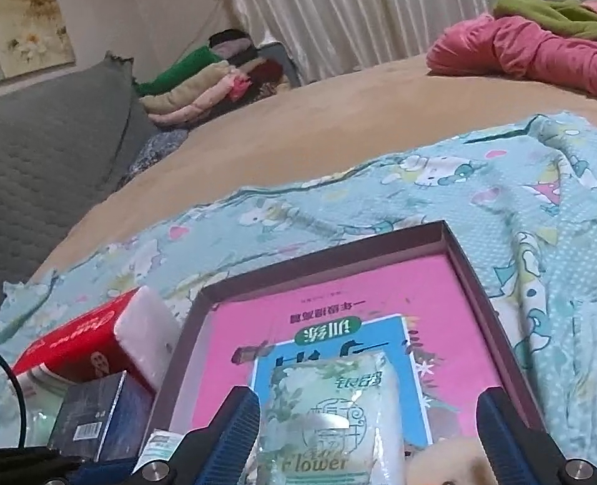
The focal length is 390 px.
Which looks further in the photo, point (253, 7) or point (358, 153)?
point (253, 7)

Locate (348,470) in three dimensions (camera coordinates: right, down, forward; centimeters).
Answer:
(1.4, 7.6, 11.2)

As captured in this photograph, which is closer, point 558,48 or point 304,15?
point 558,48

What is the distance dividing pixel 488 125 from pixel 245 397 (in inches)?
23.08

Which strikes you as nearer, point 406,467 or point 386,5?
point 406,467

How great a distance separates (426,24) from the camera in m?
2.400

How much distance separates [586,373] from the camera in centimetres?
15.5

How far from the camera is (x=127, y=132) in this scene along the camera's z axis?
62.85 inches

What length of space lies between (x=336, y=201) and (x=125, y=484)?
17.05 inches

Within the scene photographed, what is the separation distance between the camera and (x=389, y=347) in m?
0.242

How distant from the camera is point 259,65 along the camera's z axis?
225.5 cm

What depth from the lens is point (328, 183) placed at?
539mm

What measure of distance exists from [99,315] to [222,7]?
282.6 centimetres

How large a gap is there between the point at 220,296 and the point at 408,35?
275.0cm

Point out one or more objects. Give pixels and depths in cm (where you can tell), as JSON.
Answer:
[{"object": "shallow box", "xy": [470, 293]}, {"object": "green-and-white tissue pack", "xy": [332, 448], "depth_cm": 12.0}]

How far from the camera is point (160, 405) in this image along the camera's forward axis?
0.242 meters

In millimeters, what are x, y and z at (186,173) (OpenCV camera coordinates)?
(-296, -183, 971)

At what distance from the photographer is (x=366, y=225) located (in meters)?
0.405
